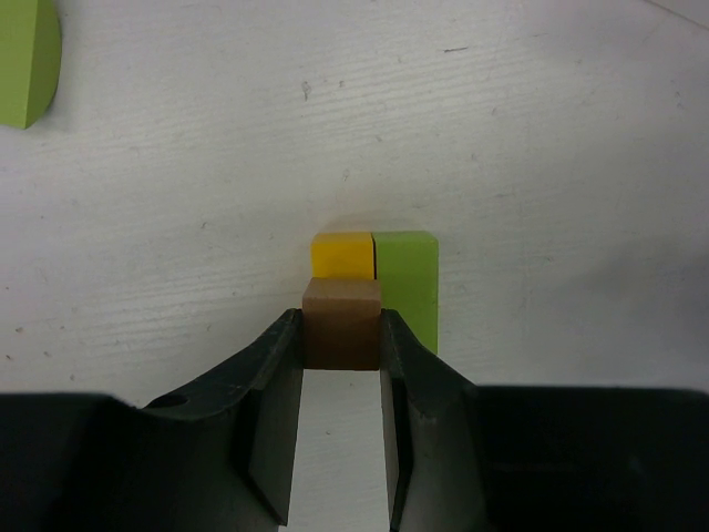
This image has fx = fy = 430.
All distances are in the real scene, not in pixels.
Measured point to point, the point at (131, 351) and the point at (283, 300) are 0.076 m apart.
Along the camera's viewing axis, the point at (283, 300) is 0.196 m out.
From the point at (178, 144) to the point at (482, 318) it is 0.154 m.
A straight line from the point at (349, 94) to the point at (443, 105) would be 0.039 m long.
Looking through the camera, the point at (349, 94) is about 0.177 m away.
